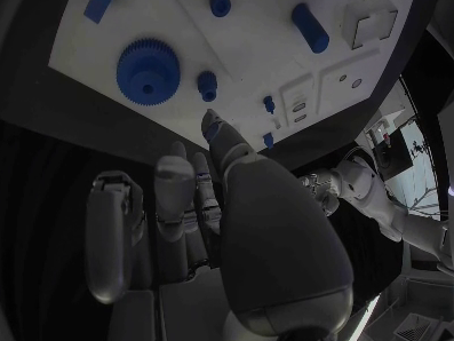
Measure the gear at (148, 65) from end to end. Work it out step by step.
Real size ≈ 5.3 cm
Endpoints: (148, 37), (148, 105)
Size in pixels = 105 - 37 = 68 px
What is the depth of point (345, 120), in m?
0.37
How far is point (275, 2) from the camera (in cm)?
8.9
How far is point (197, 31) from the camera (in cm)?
10.8
